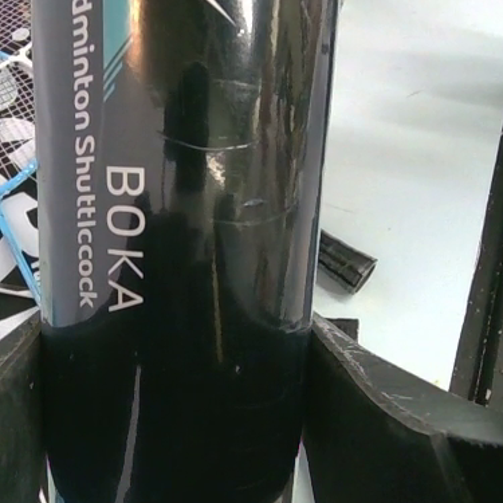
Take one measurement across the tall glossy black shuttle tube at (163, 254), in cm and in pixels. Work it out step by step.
Physical size: about 5.8 cm
Opposite edges: (40, 254), (315, 254)
Apparent size = 315 - 40 = 275 px
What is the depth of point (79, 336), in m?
0.106
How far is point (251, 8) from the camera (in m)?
0.088
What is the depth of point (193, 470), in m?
0.105
